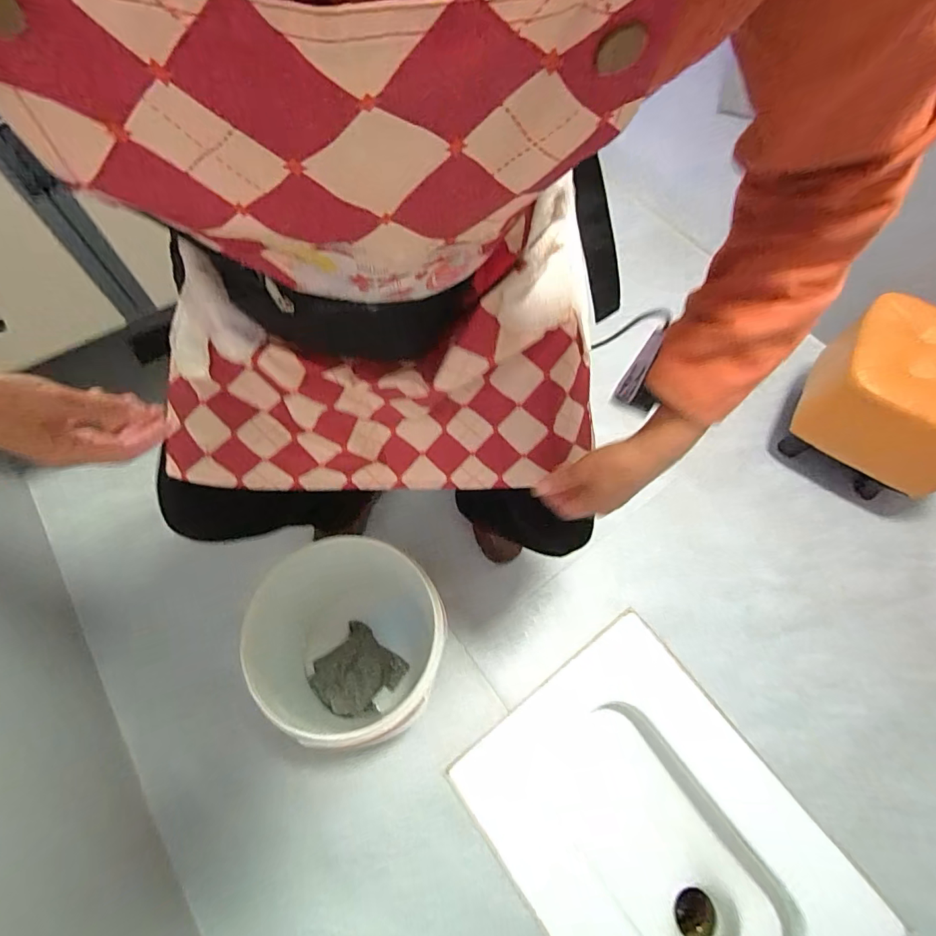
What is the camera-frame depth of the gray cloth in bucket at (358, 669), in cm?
80.4
